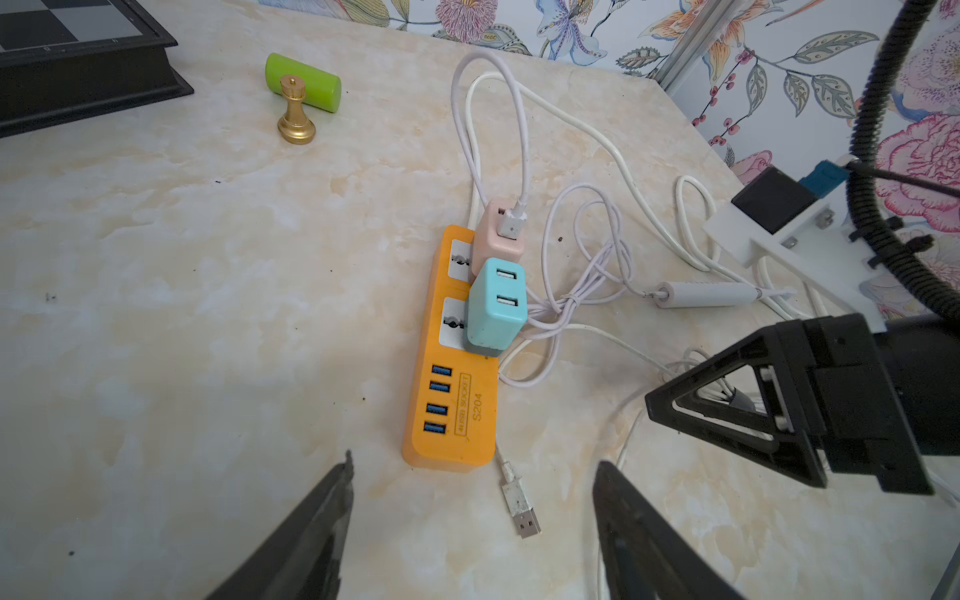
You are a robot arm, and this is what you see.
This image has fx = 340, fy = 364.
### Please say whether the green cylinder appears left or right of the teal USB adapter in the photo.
left

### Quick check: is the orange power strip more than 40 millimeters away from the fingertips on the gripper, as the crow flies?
Yes

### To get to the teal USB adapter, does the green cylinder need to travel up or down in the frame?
down

